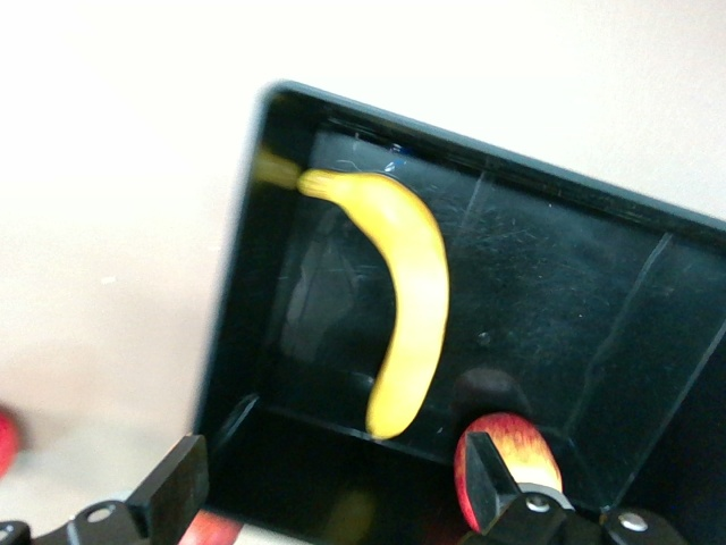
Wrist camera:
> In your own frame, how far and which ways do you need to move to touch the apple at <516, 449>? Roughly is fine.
right 11cm / down 6cm / forward 11cm
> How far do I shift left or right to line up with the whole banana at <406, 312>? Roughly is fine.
right 4cm
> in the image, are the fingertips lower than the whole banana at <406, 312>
yes
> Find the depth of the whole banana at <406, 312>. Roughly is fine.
27cm
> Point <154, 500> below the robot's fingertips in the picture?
yes
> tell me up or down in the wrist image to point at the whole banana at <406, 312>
up
